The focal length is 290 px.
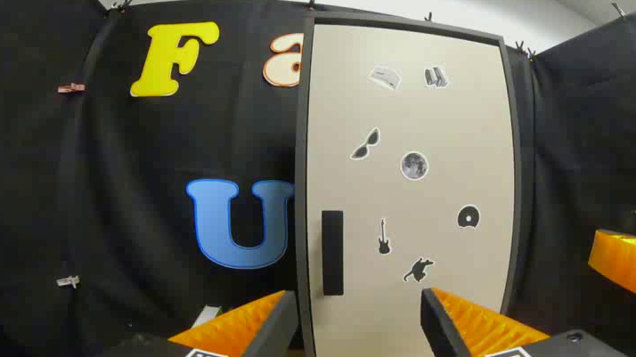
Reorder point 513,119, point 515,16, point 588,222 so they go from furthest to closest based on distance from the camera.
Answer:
point 515,16
point 588,222
point 513,119

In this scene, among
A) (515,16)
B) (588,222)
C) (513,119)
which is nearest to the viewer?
(513,119)

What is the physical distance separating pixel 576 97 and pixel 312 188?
1191 millimetres

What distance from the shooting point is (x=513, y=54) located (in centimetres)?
95.8

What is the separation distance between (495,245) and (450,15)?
127.9 cm

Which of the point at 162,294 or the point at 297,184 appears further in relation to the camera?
the point at 162,294

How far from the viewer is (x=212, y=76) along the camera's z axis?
33.55 inches

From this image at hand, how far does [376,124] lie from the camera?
1.373 ft

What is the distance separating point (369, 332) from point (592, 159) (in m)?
1.06

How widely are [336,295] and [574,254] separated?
100.2cm

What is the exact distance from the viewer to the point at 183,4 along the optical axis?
0.84m

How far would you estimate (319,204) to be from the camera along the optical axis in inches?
16.57

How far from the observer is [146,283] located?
2.539 feet

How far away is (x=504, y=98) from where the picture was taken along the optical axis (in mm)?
404

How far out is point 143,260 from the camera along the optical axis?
2.556 feet

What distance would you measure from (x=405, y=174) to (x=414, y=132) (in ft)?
0.25

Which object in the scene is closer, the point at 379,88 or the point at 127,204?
the point at 379,88

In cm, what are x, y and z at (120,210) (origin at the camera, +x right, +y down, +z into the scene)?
(-65.3, 13.2, 77.1)

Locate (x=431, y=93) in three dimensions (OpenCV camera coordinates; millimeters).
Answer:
(181, -155, 414)

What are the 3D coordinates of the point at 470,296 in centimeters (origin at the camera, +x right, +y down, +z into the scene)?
(25.6, 24.4, 40.8)

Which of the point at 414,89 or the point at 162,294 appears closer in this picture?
the point at 414,89

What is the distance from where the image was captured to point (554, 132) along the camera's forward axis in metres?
0.88

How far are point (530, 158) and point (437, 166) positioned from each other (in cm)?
86.9
